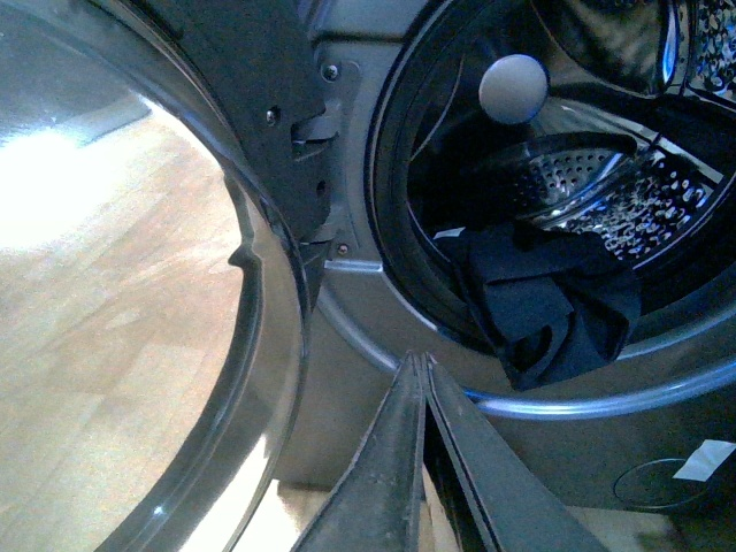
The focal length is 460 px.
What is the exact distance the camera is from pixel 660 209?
2.307 ft

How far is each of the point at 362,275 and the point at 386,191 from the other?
0.279ft

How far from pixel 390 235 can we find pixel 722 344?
0.35m

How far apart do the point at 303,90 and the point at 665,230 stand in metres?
0.61

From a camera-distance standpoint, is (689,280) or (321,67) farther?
(689,280)

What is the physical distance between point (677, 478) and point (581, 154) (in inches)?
20.33

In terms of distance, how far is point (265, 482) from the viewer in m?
0.27

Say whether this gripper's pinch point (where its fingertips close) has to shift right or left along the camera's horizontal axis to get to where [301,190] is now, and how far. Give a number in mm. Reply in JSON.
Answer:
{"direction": "left", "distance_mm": 56}

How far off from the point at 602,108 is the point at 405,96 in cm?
56.4

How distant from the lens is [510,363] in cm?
42.1

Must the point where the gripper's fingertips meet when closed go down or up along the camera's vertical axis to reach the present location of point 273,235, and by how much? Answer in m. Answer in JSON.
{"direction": "up", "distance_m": 0.039}

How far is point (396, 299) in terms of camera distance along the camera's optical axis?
1.443 feet

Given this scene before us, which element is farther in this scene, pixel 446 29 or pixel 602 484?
pixel 602 484

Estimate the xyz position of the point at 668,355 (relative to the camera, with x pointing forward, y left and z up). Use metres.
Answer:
(0.461, -0.306, -0.074)

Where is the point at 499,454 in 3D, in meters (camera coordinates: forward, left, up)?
(0.069, -0.020, -0.026)

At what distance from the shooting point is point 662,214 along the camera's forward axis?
69.6 cm

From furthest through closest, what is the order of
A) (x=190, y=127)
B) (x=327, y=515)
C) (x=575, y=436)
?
(x=575, y=436) → (x=190, y=127) → (x=327, y=515)

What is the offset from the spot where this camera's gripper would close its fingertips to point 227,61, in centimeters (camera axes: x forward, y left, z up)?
(12.3, 8.0, 12.7)

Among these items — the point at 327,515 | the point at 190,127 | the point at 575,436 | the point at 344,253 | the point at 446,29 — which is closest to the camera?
the point at 327,515

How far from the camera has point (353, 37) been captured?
1.013 ft

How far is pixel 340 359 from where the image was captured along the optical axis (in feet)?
1.58

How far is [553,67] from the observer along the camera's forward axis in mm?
709

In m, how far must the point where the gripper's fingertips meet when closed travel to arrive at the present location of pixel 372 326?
0.36

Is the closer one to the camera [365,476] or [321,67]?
[365,476]

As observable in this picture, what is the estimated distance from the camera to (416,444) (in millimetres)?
72

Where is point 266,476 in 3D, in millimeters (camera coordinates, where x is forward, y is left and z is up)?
(270, 60, -115)

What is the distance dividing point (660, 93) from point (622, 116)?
0.192 feet
